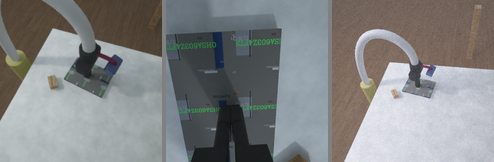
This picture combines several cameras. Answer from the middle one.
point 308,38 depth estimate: 17 cm
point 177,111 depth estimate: 17 cm
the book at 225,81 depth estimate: 16 cm
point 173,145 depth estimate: 19 cm
